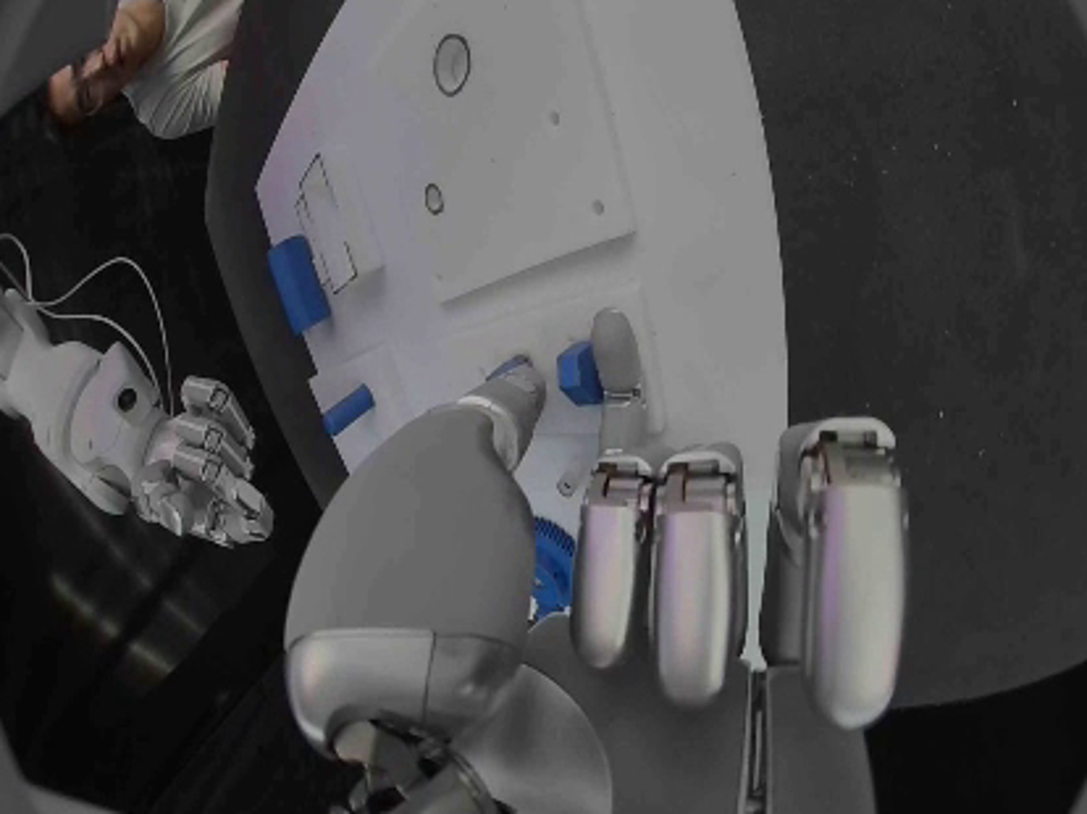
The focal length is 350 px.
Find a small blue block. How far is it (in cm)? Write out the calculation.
Location: (292, 266)
Endpoints: (284, 240), (312, 325)
Size in the image = sqrt((312 - 284)^2 + (325 - 240)^2) = 89 px
Physical size: about 5.7 cm
Depth = focal length * physical size / size in the image = 350 * 5.7 / 89 = 22.4 cm
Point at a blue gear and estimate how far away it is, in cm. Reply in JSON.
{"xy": [555, 550], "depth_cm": 20.8}
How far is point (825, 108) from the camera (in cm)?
7.6
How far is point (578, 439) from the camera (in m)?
0.176
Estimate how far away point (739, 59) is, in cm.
8.0
